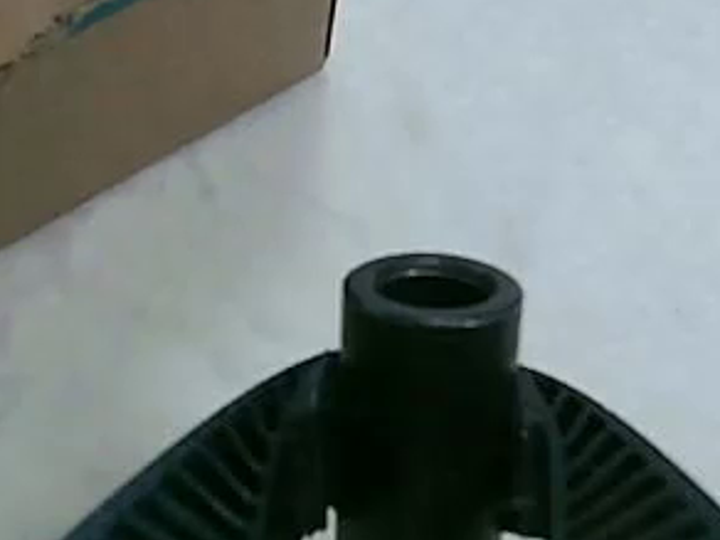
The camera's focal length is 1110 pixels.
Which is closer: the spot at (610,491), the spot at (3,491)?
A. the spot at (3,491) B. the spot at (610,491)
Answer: B.
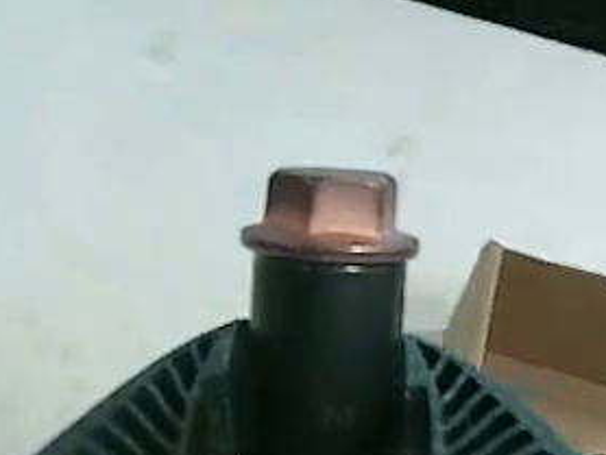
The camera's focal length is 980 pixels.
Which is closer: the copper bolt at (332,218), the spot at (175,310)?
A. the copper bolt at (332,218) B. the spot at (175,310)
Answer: A.
